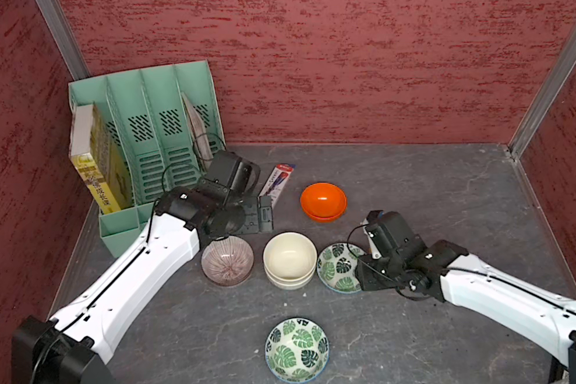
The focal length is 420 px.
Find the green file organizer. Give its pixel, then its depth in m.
(161, 119), 1.139 m
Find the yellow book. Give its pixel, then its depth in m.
(100, 157), 0.897 m
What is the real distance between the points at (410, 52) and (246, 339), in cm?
76.9
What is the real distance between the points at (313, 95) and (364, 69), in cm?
15.3
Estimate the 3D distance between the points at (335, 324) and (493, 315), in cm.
41.6
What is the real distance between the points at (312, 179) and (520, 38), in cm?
61.1
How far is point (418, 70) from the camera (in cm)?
107.3
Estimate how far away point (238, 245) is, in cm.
95.1
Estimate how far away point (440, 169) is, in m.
1.19
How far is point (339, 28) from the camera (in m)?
0.98
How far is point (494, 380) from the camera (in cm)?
83.2
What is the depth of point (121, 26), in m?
0.98
